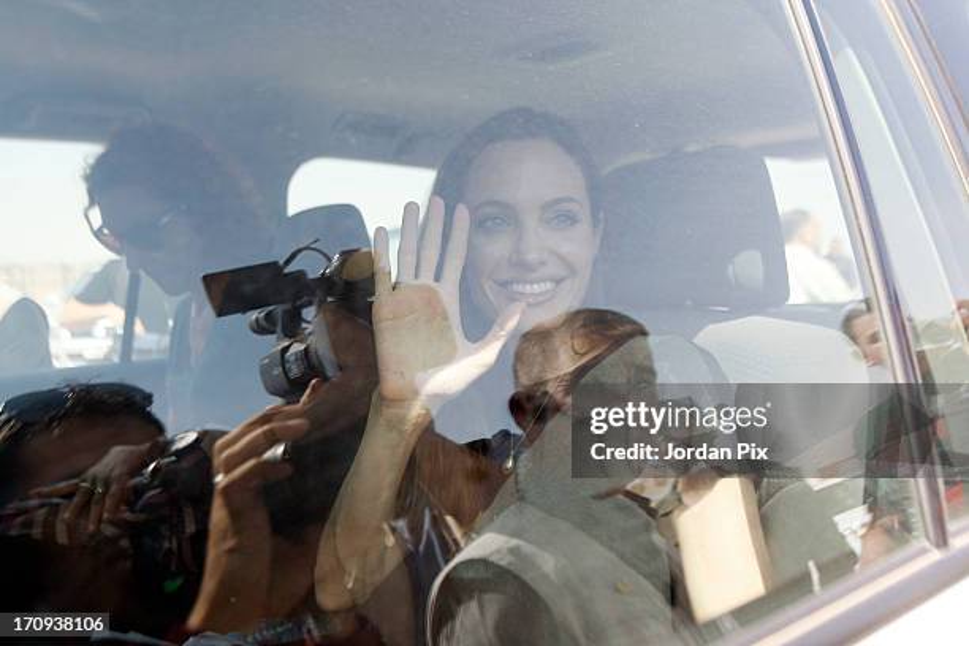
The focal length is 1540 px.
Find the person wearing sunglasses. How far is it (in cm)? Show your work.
Location: (179, 247)
Endpoints: (148, 124), (233, 425)
Size in pixels = sqrt((233 - 148)^2 + (425 - 124)^2) = 313 px
True size ≈ 56.3 cm
Distance from the camera = focal length * true size / size in pixels = 1540 * 56.3 / 313 = 277.0 cm
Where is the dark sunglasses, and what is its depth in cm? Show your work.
Location: (130, 233)
Endpoints: (91, 233), (170, 224)
Size in pixels = sqrt((170 - 91)^2 + (233 - 224)^2) = 80 px
True size ≈ 14.2 cm
Distance from the camera = focal length * true size / size in pixels = 1540 * 14.2 / 80 = 273.4 cm
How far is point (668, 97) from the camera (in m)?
3.14
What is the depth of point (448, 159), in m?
2.99
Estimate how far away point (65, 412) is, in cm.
268.0
